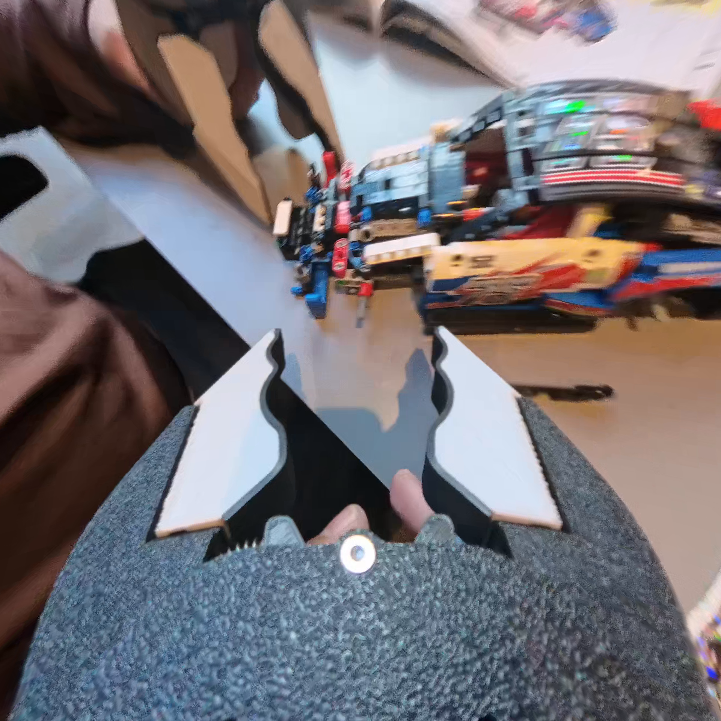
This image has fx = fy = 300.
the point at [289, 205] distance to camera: 20.4 cm
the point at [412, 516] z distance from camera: 11.4 cm
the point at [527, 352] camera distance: 18.2 cm
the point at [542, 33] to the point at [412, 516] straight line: 38.6 cm
